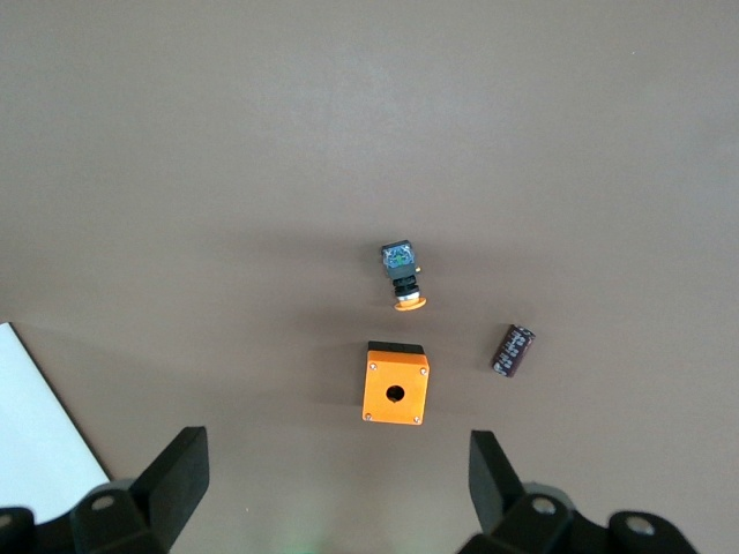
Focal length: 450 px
Q: Which has the lower depth value, the point at (382,82) or the point at (361,428)?
a: the point at (382,82)
b: the point at (361,428)
A: a
Q: The point at (361,428) to the point at (39,337), how far?
a: 433 mm
b: 234 mm
c: 803 mm
d: 1489 mm
A: a
Q: Now find how far the point at (393,419) is from the point at (372,433).
a: 179 mm
b: 20 mm
c: 86 mm
d: 41 mm
A: c
